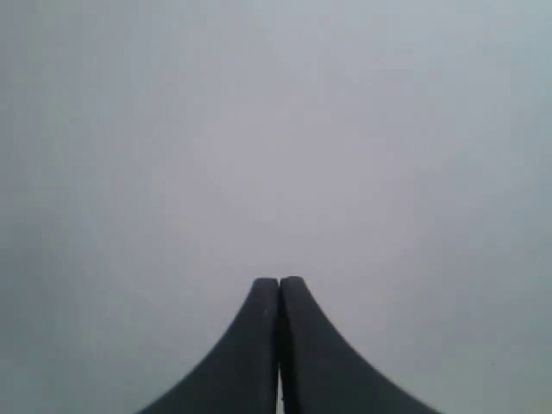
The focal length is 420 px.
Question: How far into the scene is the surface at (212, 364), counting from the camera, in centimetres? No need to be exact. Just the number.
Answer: 8

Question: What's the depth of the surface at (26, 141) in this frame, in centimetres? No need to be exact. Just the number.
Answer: 55

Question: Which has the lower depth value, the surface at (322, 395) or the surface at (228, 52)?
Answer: surface at (322, 395)

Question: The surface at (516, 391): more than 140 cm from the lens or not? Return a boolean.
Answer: False

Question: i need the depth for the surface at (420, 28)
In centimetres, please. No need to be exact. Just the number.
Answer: 55

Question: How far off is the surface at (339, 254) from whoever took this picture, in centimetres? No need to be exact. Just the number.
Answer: 58

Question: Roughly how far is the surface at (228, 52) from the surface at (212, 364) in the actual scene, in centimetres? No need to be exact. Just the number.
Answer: 51

